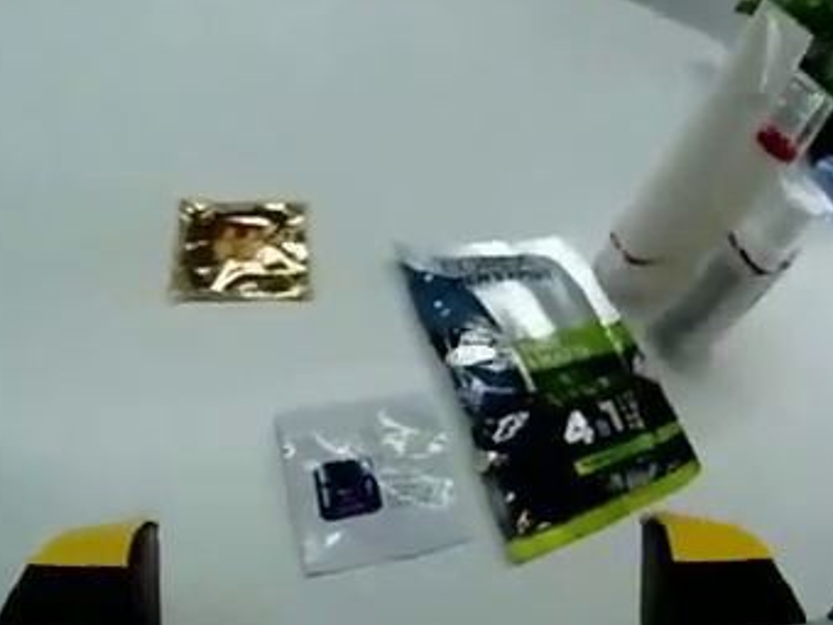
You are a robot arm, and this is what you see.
How wide is the gold foil sachet at 241,251, for grasping purposes? about 6.4 centimetres
